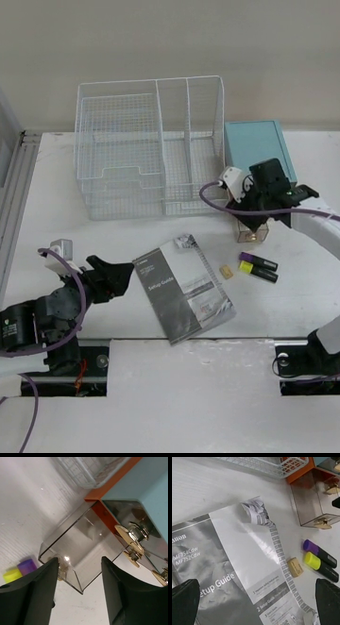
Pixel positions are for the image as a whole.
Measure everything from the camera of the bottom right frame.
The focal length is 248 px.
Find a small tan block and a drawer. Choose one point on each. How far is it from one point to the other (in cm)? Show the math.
Small tan block: at (295, 568), depth ≈ 46.1 cm
Drawer: at (314, 506), depth ≈ 54.5 cm
Difference across the image ≈ 14.2 cm
Depth difference = 54.5 - 46.1 = 8.4 cm
Distance = √(difference across the image² + depth difference²) = √(14.2² + 8.4²) = 16.5 cm
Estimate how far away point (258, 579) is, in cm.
39.1
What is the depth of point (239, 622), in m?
0.35
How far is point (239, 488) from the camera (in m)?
0.44
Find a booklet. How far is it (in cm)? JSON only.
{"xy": [232, 598], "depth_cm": 35.4}
